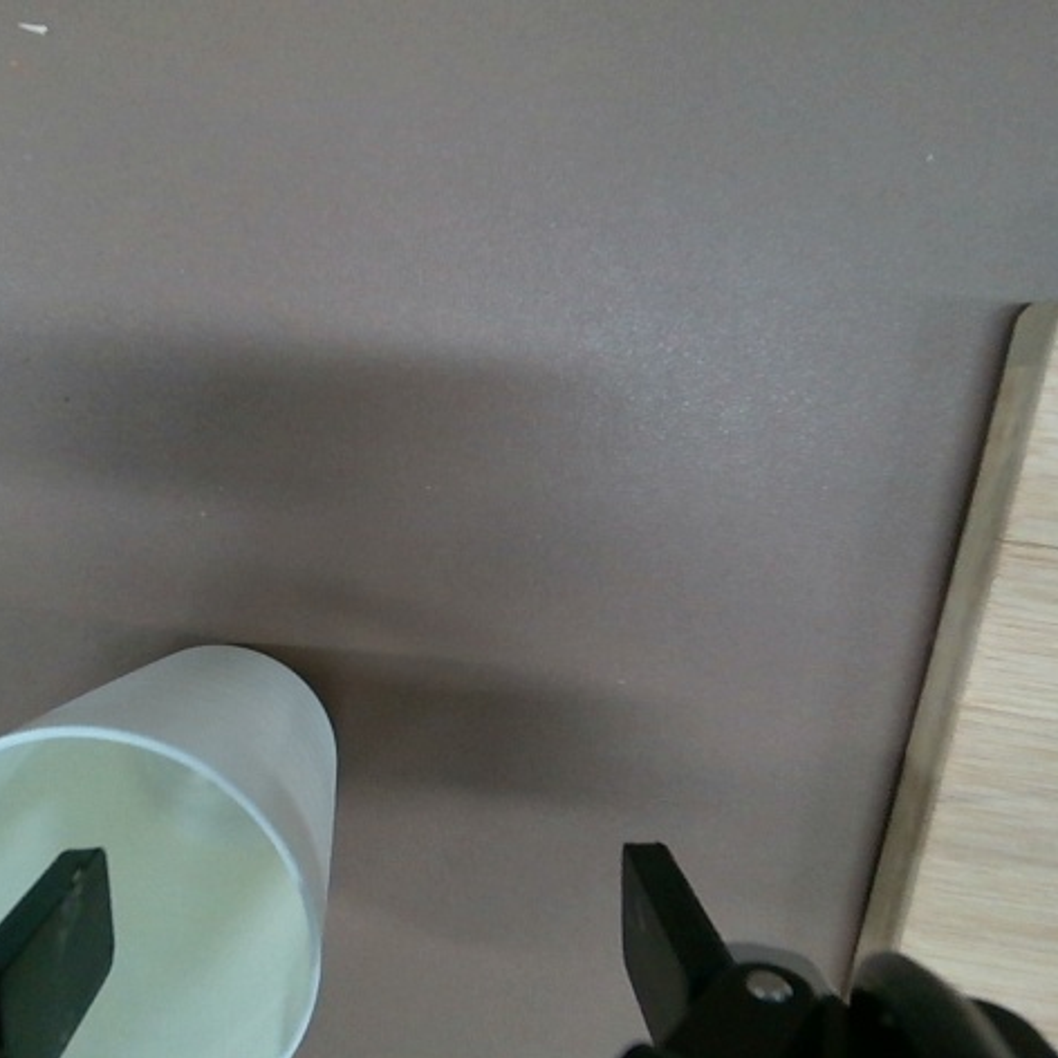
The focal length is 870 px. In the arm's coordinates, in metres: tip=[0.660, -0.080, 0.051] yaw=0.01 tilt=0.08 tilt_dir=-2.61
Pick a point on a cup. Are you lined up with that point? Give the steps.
Cup: at (209, 722)
Spot straight below the gripper: (391, 747)
Gap right in the picture ~ -0.026 m
Gap up in the picture ~ 0.029 m
Picture right, in the arm's axes = (cos(yaw), sin(yaw)) = (cos(0.01), sin(0.01)) = (1.000, 0.010)
Picture up, in the arm's axes = (-sin(yaw), cos(yaw)) = (-0.010, 1.000)
Move = gap right * picture right + gap up * picture up = -0.026 * (1.000, 0.010) + 0.029 * (-0.010, 1.000) = (-0.026, 0.029) m
Goal = tip + move = (0.660, -0.080) + (-0.026, 0.029) = (0.634, -0.051) m
Distance to move = sqrt((-0.026)**2 + 0.029**2) = 0.039 m
Lined up (within 0.02 m)? 0.039 >= 0.02, so no
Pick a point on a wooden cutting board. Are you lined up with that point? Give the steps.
Wooden cutting board: at (1007, 861)
Spot straight below the gripper: (391, 747)
Gap right in the picture ~ 0.142 m
Gap up in the picture ~ -0.020 m
Picture right, in the arm's axes = (cos(yaw), sin(yaw)) = (cos(0.01), sin(0.01)) = (1.000, 0.010)
Picture up, in the arm's axes = (-sin(yaw), cos(yaw)) = (-0.010, 1.000)
Move = gap right * picture right + gap up * picture up = 0.142 * (1.000, 0.010) + (-0.020) * (-0.010, 1.000) = (0.142, -0.019) m
Goal = tip + move = (0.660, -0.080) + (0.142, -0.019) = (0.802, -0.099) m
Distance to move = sqrt(0.142**2 + (-0.019)**2) = 0.143 m
Lined up (within 0.02 m)? 0.143 >= 0.02, so no
